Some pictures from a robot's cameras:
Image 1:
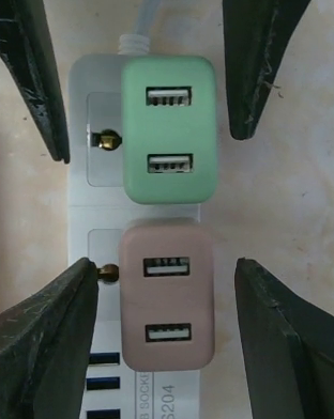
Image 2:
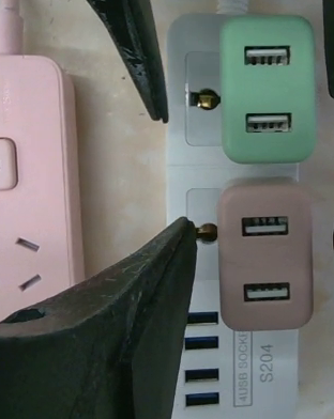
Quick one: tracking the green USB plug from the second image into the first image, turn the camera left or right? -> left
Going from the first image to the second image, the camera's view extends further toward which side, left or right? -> left
